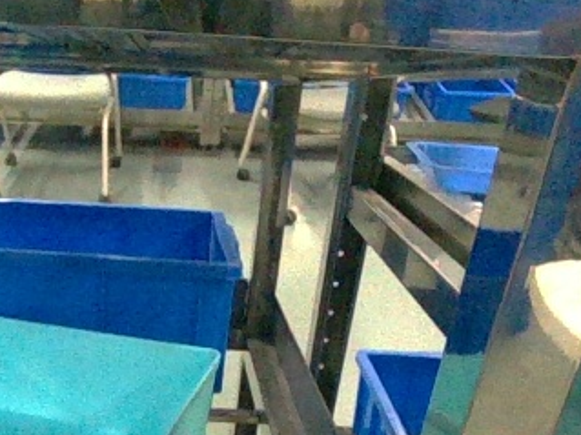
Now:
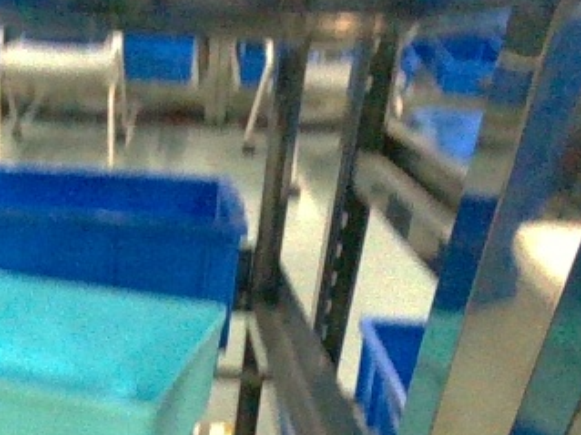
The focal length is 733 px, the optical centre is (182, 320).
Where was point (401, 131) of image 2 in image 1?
[397, 163]
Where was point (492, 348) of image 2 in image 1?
[504, 421]
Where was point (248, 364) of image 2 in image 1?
[244, 405]
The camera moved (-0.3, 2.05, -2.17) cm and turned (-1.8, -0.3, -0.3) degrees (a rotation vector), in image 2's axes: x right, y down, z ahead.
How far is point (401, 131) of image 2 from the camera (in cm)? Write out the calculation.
Match in image 1: (397, 163)
Lens distortion: small
Corrected for the turn = (397, 163) rotated by (1.8, 0.3, 0.3) degrees = (404, 140)
Disparity in y = 140 - 131 = 9 px, too small to triangulate
Depth ≈ 98.7 cm
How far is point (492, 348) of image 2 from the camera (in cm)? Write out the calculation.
Match in image 1: (504, 421)
Lens distortion: small
Corrected for the turn = (504, 421) rotated by (1.8, 0.3, 0.3) degrees = (507, 400)
Disparity in y = 400 - 348 = 52 px
Pixels from centre = 400 - 320 = 80 px
Depth = (focal length * move down - pixels from centre * move ahead) / disparity = (733 * 2.05 - 80 * (-2.17)) / 52 = (1502.65 - (-173.6)) / 52 = 1676.25 / 52 = 32.2 cm
